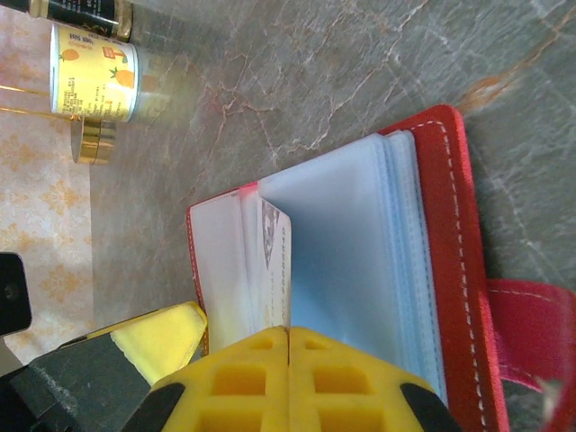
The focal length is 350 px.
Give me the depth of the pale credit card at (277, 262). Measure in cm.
12 centimeters.
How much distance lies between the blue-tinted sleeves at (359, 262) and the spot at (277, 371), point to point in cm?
4 centimeters.
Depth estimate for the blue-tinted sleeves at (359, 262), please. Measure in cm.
10 centimeters.
